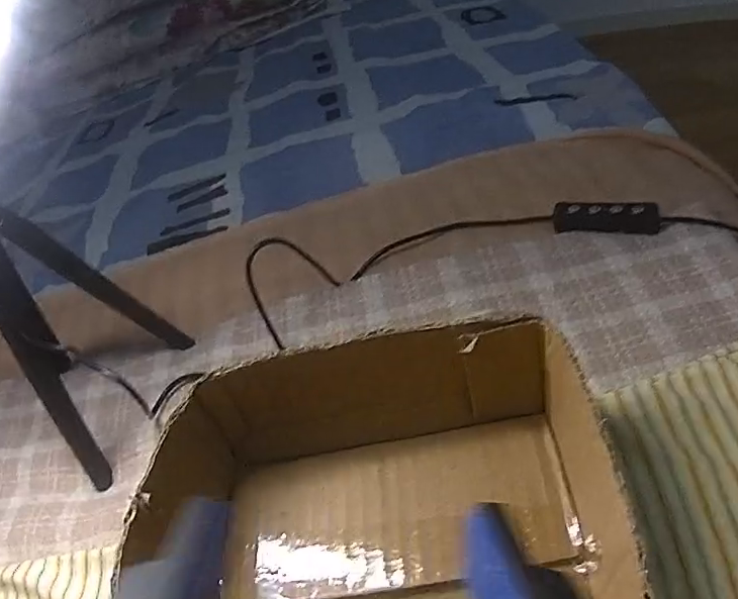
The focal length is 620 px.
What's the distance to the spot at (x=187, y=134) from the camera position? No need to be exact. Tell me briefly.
The distance from the camera to the spot at (x=187, y=134) is 73cm.
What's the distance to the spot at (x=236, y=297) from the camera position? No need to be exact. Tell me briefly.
The distance from the camera to the spot at (x=236, y=297) is 42cm.
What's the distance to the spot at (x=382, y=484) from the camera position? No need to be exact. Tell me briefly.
The distance from the camera to the spot at (x=382, y=484) is 27cm.
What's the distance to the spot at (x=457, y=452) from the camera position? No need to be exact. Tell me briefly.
The distance from the camera to the spot at (x=457, y=452) is 28cm.
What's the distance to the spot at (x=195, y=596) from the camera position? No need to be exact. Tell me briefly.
The distance from the camera to the spot at (x=195, y=596) is 8cm.
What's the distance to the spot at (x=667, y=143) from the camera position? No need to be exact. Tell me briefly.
The distance from the camera to the spot at (x=667, y=143) is 44cm.
